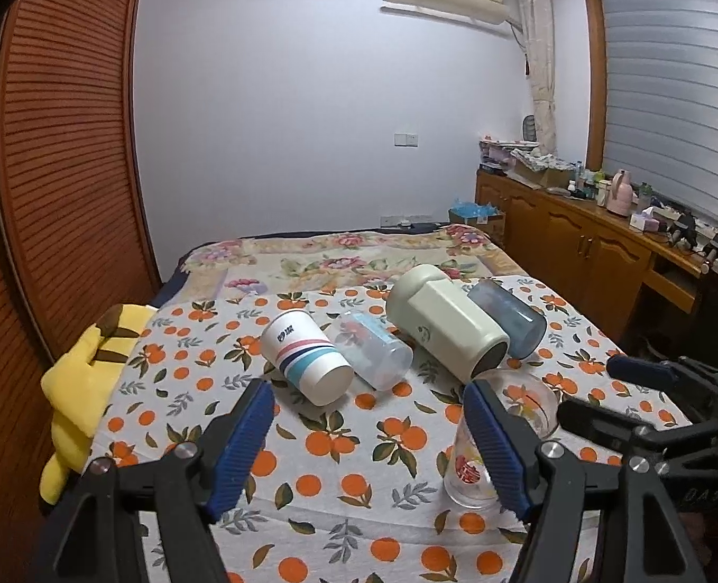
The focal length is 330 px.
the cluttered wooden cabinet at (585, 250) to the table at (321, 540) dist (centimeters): 170.8
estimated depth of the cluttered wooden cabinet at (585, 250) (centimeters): 135.5
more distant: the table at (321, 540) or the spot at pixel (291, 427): spot at pixel (291, 427)
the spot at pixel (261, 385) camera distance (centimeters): 10.8
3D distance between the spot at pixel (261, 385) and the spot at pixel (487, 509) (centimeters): 21.8
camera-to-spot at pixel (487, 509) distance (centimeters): 20.2
